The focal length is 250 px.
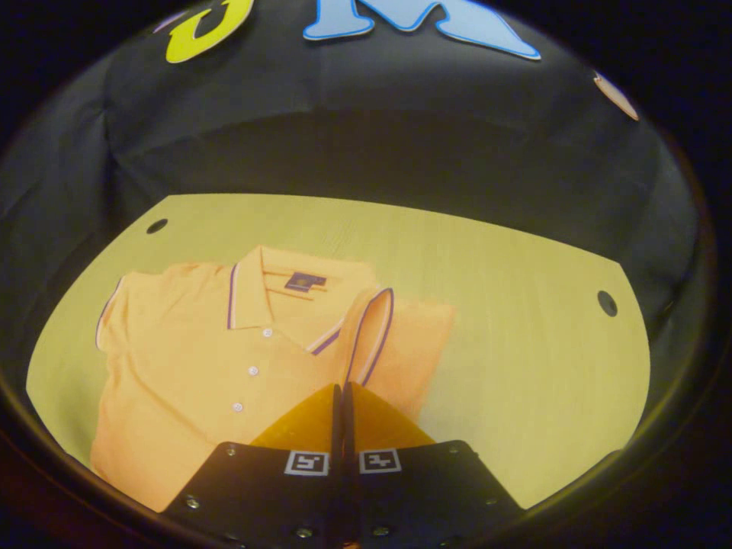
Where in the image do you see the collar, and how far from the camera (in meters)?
(278,293), 0.249 meters

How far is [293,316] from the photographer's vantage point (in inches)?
8.93

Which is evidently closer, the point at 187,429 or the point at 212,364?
the point at 187,429

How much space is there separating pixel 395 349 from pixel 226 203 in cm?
46.7

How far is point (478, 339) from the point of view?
218mm

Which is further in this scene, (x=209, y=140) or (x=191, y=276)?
(x=209, y=140)

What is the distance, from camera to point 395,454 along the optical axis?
0.208ft

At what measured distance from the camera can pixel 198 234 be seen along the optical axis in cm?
35.0

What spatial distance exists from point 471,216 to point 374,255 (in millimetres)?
215

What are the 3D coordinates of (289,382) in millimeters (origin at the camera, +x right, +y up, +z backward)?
(-62, -102, -178)

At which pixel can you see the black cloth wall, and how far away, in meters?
[385,137], 0.321 meters

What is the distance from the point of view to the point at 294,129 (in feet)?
1.09

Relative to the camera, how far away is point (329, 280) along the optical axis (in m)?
0.26

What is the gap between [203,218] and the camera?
39.5 centimetres

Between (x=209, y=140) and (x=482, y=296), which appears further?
(x=209, y=140)

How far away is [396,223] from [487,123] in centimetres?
24.0

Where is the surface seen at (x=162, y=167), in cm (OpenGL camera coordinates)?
(-54.2, 34.6, -42.8)

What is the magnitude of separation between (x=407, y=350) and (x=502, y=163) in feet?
1.12

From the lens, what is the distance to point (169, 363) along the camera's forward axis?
0.551ft

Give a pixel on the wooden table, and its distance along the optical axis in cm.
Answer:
(507, 320), 23.3 cm
